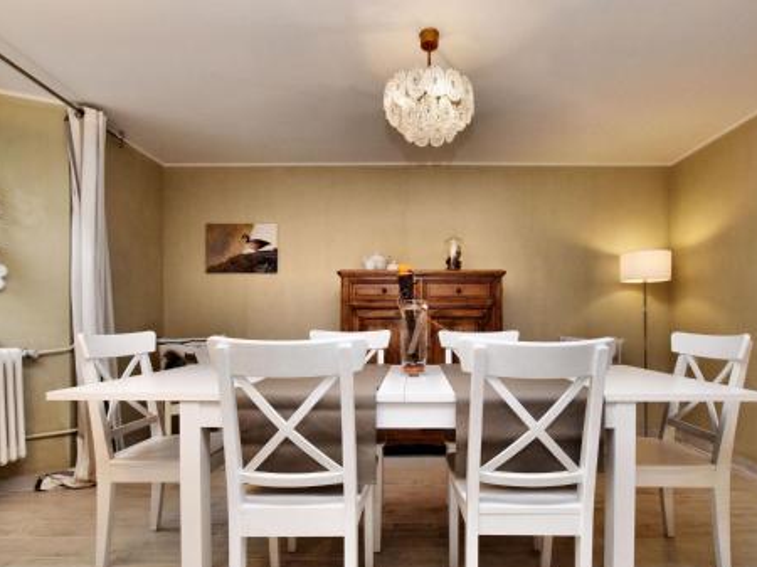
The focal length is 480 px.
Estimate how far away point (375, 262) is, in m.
4.14
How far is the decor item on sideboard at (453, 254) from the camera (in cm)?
416.4
